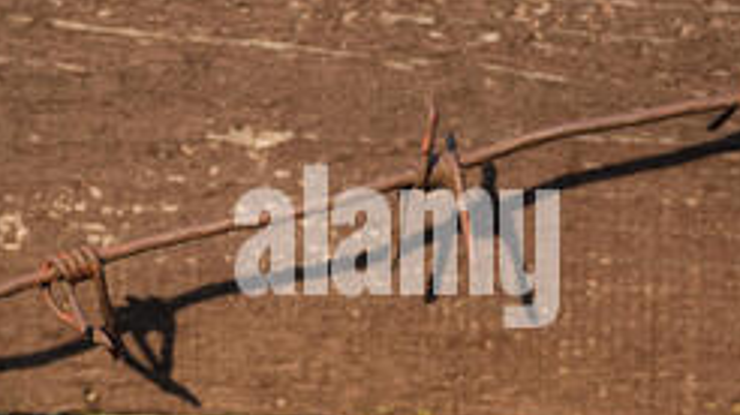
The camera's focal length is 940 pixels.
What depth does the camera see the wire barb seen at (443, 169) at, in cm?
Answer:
Roughly 21.3 centimeters from the viewpoint.
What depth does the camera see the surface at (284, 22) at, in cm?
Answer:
Roughly 22.4 centimeters from the viewpoint.
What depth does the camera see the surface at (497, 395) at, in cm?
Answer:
Roughly 22.6 centimeters from the viewpoint.
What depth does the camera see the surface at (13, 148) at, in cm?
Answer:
Roughly 22.3 centimeters from the viewpoint.
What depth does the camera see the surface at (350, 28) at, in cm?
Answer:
Roughly 22.5 centimeters from the viewpoint.
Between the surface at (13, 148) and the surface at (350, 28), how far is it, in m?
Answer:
Roughly 0.085 meters in a straight line.
